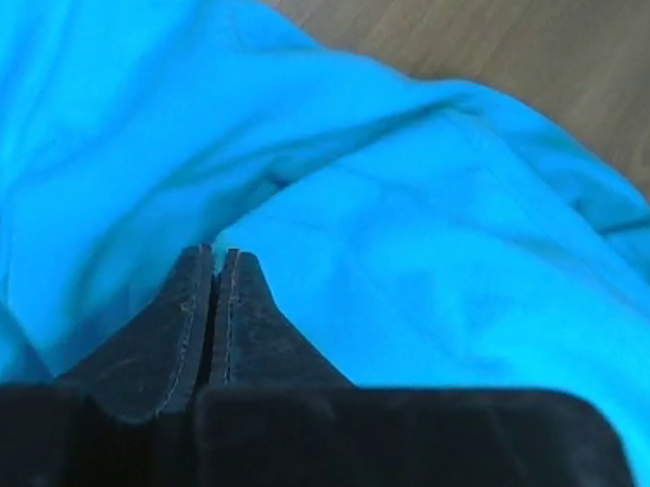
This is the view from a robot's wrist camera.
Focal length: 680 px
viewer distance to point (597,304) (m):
0.204
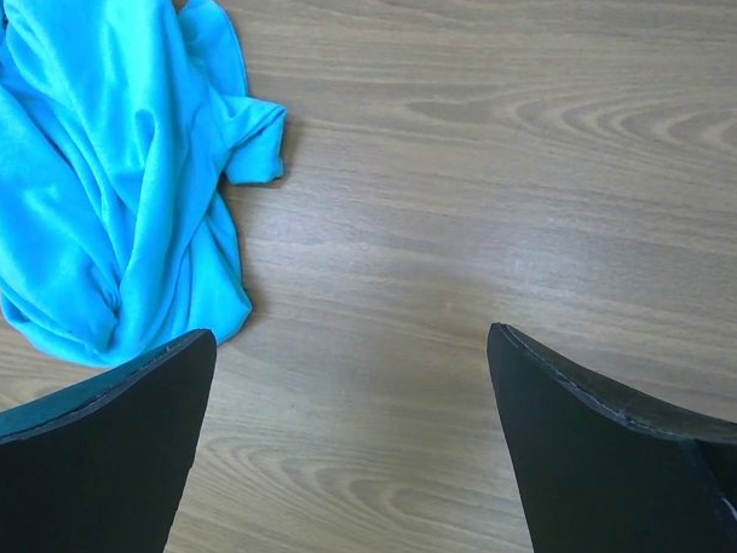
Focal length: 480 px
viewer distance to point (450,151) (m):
0.255
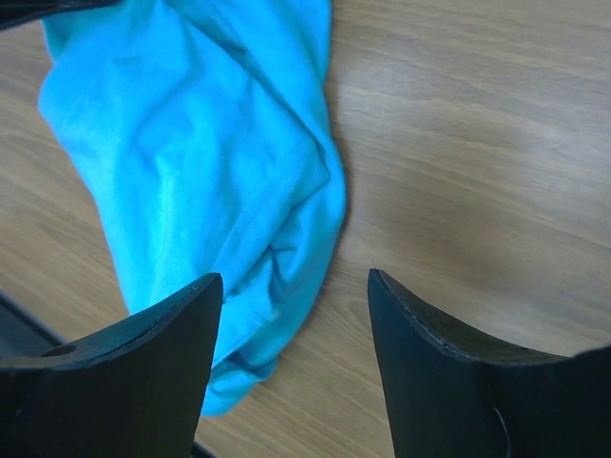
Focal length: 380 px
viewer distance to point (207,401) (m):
0.253
